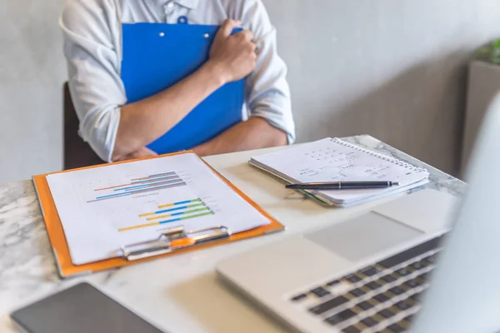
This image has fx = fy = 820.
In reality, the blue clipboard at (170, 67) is 22.0 cm wide.
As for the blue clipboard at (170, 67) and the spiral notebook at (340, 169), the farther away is the blue clipboard.
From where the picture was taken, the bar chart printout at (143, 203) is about 92.2 cm away.
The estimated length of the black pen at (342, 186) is 13.3 cm.
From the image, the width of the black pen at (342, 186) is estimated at 0.9 cm.
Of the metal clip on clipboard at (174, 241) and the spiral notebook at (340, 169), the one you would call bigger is the spiral notebook.
